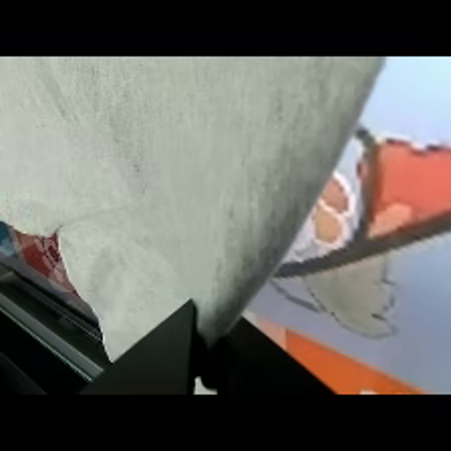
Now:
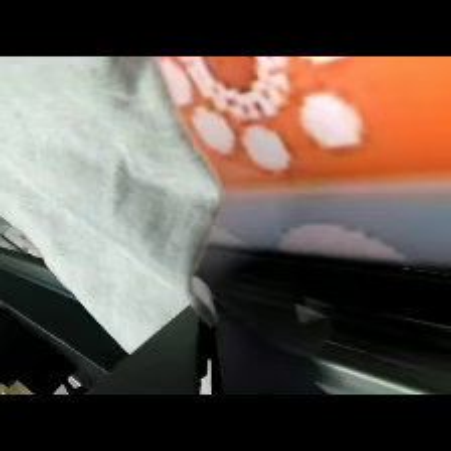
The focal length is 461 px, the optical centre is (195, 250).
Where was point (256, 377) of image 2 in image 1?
on the gripper
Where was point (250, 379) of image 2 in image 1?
on the gripper
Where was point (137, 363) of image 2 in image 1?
on the gripper
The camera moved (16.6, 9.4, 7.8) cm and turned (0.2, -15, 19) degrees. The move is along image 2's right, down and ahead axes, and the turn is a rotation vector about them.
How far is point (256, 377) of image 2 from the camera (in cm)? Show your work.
Match in image 1: it moves with the camera, so can't triangulate
Depth ≈ 10.6 cm
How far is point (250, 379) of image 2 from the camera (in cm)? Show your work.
Match in image 1: it moves with the camera, so can't triangulate
Depth ≈ 10.6 cm
